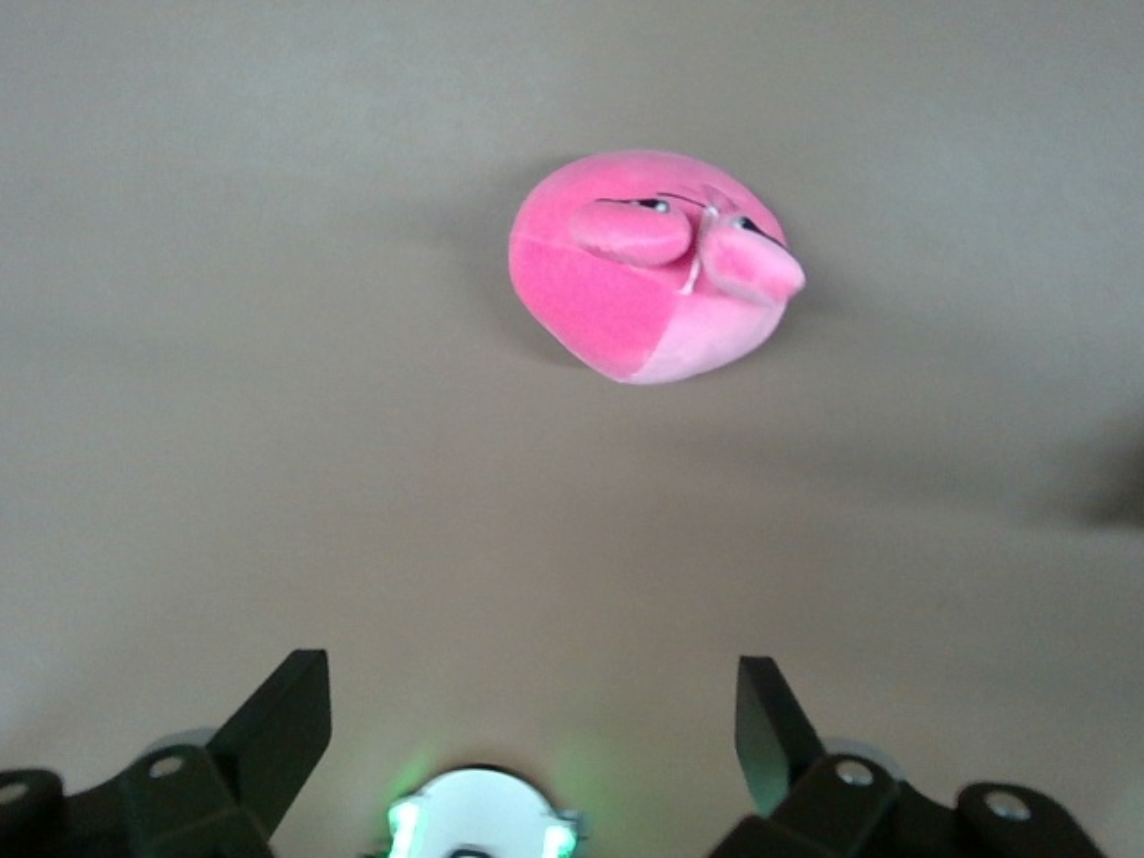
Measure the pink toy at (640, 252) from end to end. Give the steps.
Actual size ~ 16.0 cm
Endpoints: (558, 170), (742, 355)
Apparent size = sqrt((742 - 558)**2 + (355 - 170)**2) = 261 px
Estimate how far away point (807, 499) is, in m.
0.575
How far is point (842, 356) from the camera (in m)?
0.542
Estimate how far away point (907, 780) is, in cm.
66.1
